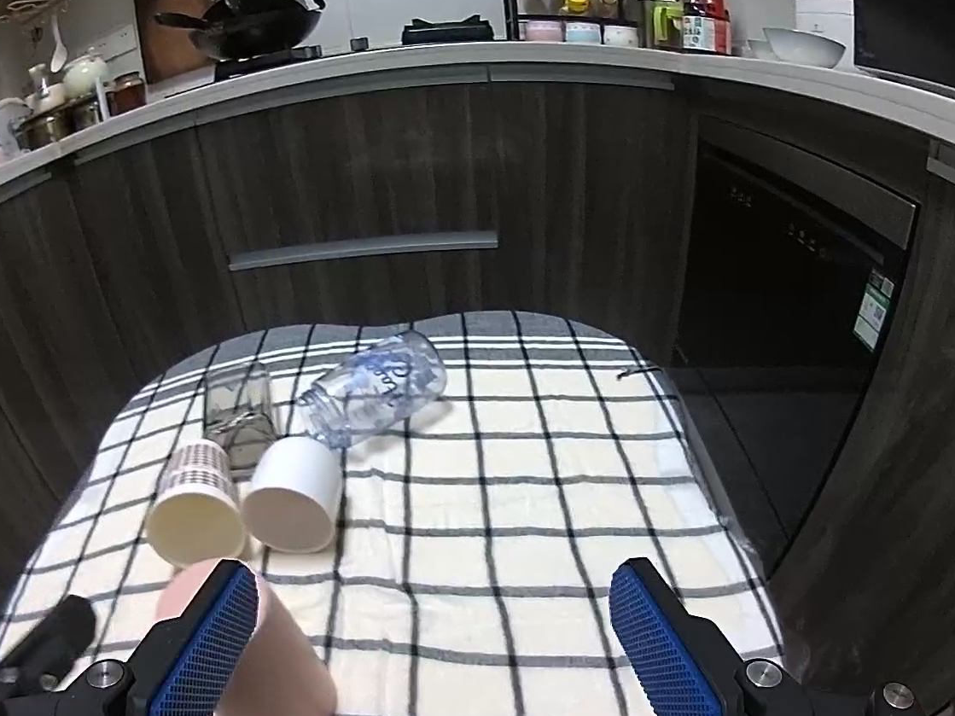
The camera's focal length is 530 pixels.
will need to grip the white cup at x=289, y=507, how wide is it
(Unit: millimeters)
Something like 62 mm.
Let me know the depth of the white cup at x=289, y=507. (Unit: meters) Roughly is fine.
I'd say 0.34 m.
